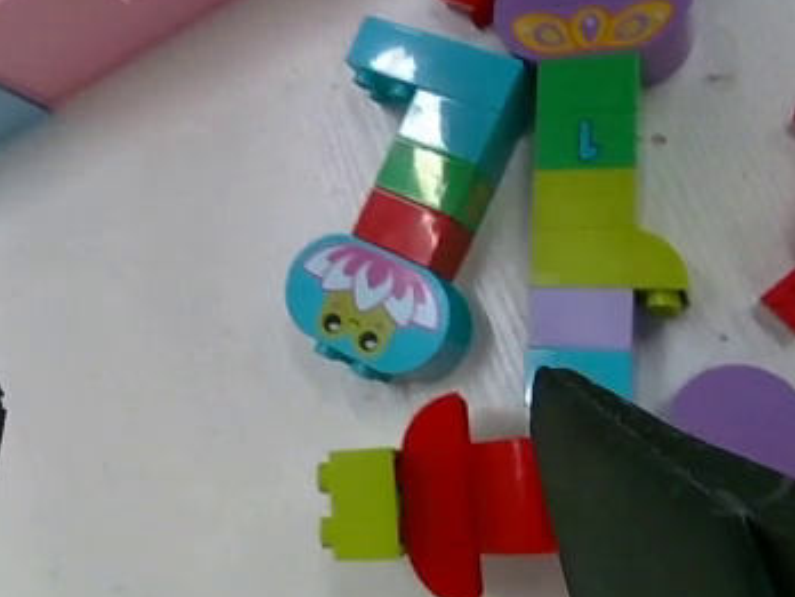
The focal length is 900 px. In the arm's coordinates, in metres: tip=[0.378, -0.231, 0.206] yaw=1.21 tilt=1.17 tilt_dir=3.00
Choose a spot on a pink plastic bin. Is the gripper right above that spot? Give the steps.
Pink plastic bin: at (39, 10)
Where the gripper would land: (475, 434)
Error right in the picture ≈ -0.166 m
Error up in the picture ≈ 0.176 m
Picture right, in the arm's axes = (cos(yaw), sin(yaw)) = (cos(1.21), sin(1.21)) = (0.353, 0.936)
Picture up, in the arm's axes = (-sin(yaw), cos(yaw)) = (-0.936, 0.353)
Move = error right * picture right + error up * picture up = -0.166 * (0.353, 0.936) + 0.176 * (-0.936, 0.353) = (-0.223, -0.093) m
New position = tip + move = (0.378, -0.231) + (-0.223, -0.093) = (0.155, -0.324) m
Length of the move = sqrt((-0.223)^2 + (-0.093)^2) = 0.242 m
Lined up (within 0.02 m)? 0.242 >= 0.02, so no
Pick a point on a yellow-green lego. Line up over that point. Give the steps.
Yellow-green lego: at (359, 479)
Where the gripper would land: (475, 434)
Error right in the picture ≈ -0.030 m
Error up in the picture ≈ -0.012 m
Picture right, in the arm's axes = (cos(yaw), sin(yaw)) = (cos(1.21), sin(1.21)) = (0.353, 0.936)
Picture up, in the arm's axes = (-sin(yaw), cos(yaw)) = (-0.936, 0.353)
Move = error right * picture right + error up * picture up = -0.030 * (0.353, 0.936) + (-0.012) * (-0.936, 0.353) = (0.001, -0.032) m
New position = tip + move = (0.378, -0.231) + (0.001, -0.032) = (0.379, -0.263) m
Length of the move = sqrt(0.001^2 + (-0.032)^2) = 0.032 m
Lined up before moving (within 0.02 m)? 0.032 >= 0.02, so no
